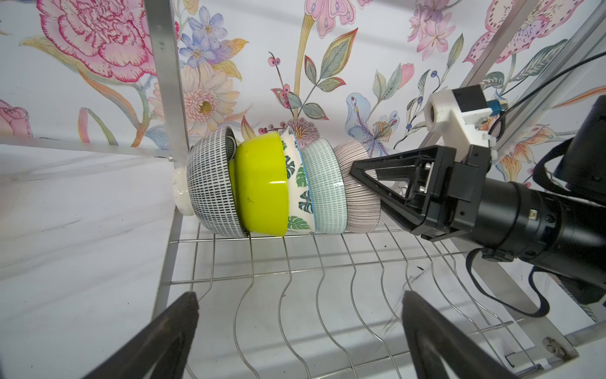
Taken left-right from the claw, the lime-green bowl @ column 262, row 186 is located 3 cm left.
The leaf-print bowl @ column 301, row 221 is located 12 cm from the end effector's fingertips.
